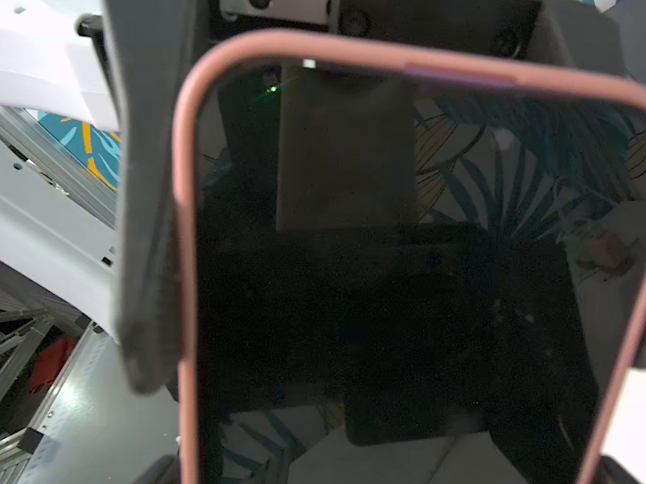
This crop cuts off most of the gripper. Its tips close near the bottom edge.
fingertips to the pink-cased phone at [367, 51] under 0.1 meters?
Yes.

